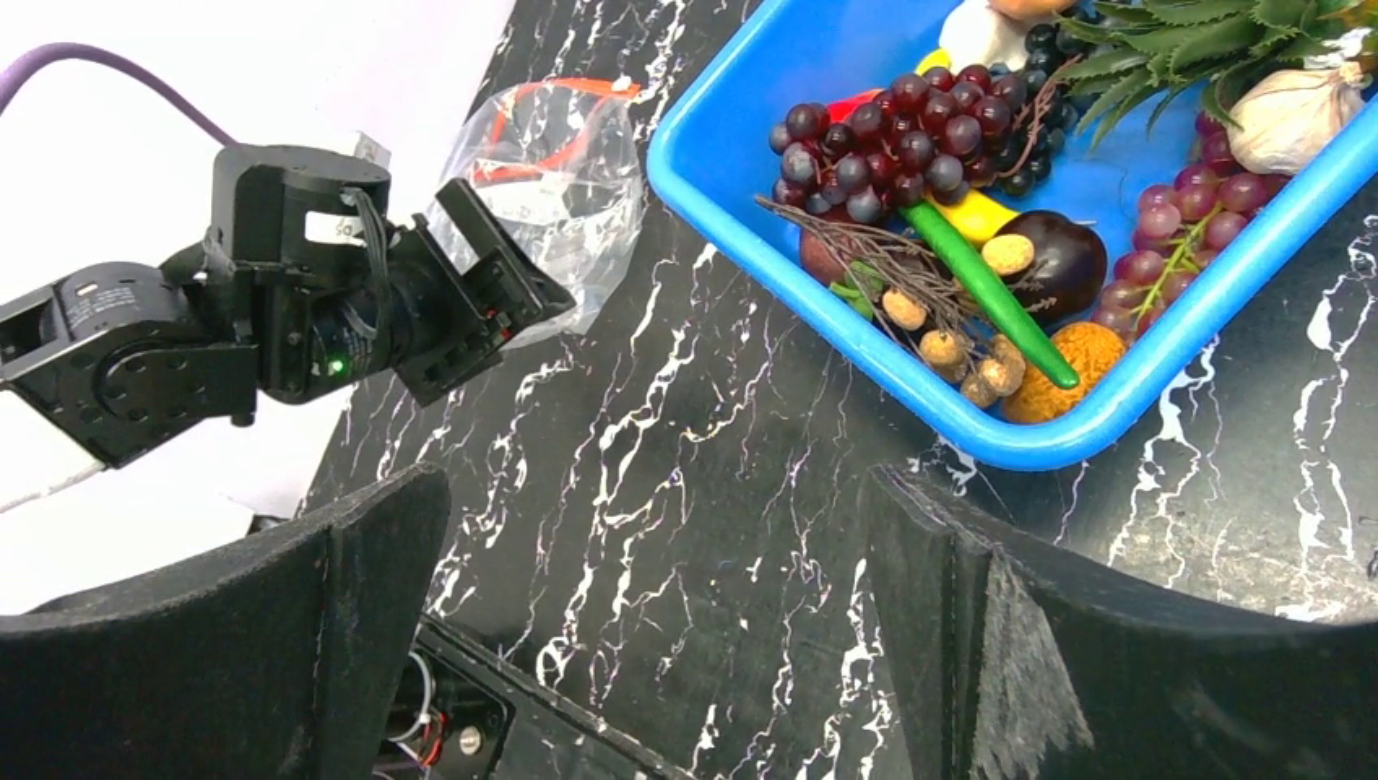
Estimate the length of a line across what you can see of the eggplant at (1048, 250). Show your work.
Actual size ≈ 5.8 cm
Opposite edges: (1029, 212), (1079, 312)
Size in the image = sqrt((1079 - 1029)^2 + (312 - 212)^2) = 112 px
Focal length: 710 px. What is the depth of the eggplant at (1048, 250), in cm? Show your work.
Distance = focal length * actual size / size in the image = 710 * 5.8 / 112 = 36.8 cm
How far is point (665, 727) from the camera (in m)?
0.446
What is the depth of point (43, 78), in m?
0.531
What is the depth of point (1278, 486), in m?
0.329
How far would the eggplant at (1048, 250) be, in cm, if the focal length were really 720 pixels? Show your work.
Distance = focal length * actual size / size in the image = 720 * 5.8 / 112 = 37.3 cm
